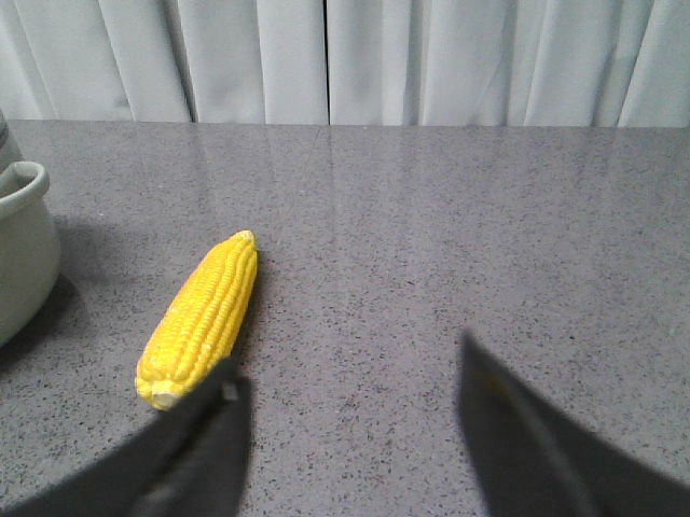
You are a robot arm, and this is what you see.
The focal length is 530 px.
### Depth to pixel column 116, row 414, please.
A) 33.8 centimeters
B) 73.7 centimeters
A)

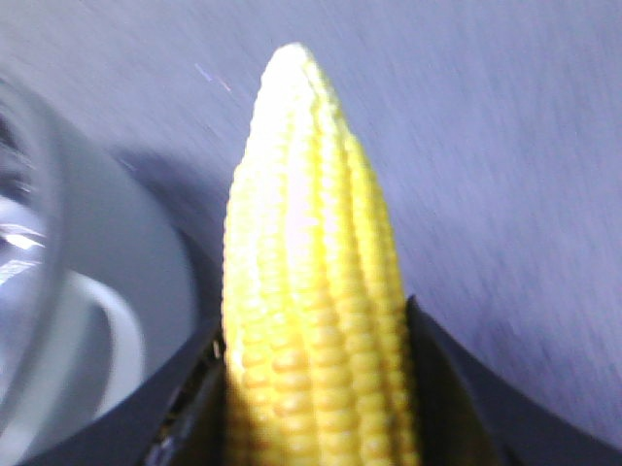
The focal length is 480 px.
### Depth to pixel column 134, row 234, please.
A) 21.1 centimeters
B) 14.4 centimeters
A)

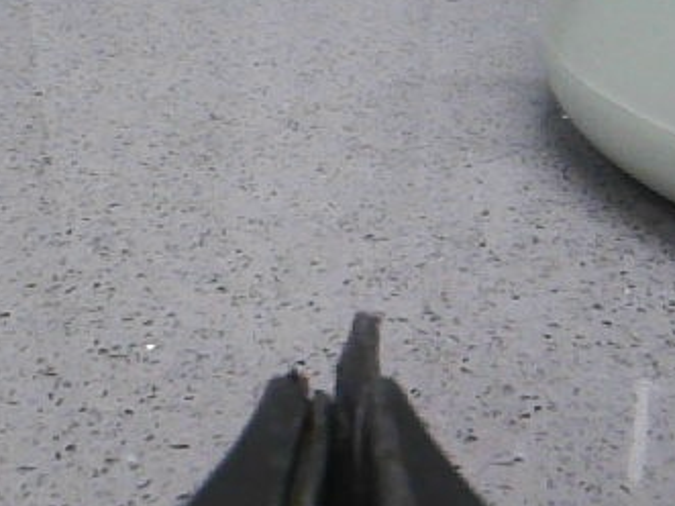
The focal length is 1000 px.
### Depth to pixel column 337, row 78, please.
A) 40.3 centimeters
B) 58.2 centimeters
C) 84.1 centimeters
A)

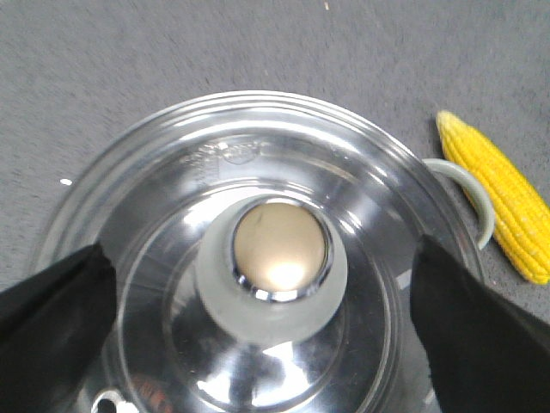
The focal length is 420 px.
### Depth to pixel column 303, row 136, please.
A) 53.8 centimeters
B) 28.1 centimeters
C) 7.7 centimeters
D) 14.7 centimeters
B)

